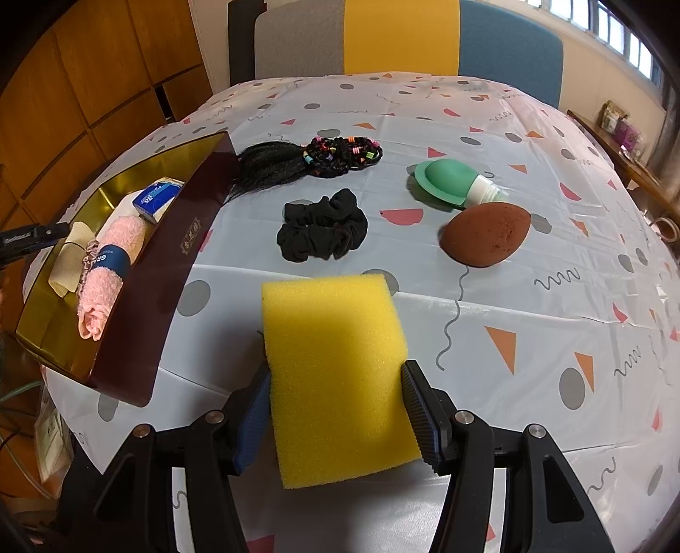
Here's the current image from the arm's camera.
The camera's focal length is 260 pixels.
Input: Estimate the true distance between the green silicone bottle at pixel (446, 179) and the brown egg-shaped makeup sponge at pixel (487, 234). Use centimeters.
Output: Approx. 7 centimeters
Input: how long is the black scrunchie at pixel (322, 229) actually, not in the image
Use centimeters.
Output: Approx. 7 centimeters
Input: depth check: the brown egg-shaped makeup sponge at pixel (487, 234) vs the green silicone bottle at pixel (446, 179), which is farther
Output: The green silicone bottle
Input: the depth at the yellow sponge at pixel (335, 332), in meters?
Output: Approx. 0.12 meters
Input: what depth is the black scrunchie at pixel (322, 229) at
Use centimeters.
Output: Approx. 18 centimeters
